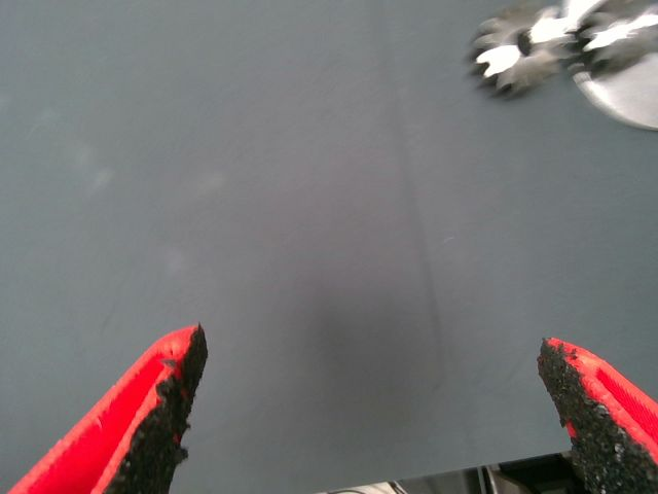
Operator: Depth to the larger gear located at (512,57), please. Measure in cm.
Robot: Approximately 25.5 centimetres.
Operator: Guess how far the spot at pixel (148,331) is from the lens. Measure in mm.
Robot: 297 millimetres from the camera.
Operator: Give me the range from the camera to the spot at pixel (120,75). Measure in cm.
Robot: It's 27.5 centimetres away.
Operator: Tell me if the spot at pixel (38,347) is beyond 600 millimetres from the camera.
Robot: nope
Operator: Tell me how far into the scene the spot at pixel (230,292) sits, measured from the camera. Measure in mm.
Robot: Roughly 292 millimetres.
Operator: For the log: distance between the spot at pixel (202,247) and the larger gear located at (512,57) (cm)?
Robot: The distance is about 24.5 centimetres.
